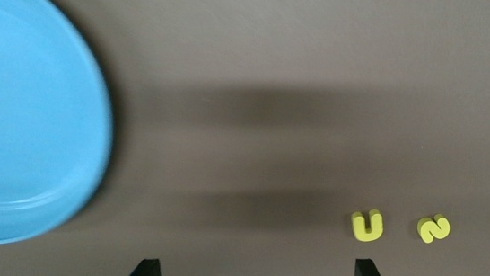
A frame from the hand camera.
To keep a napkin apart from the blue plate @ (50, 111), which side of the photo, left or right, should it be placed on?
Right.

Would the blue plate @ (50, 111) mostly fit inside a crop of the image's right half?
No.

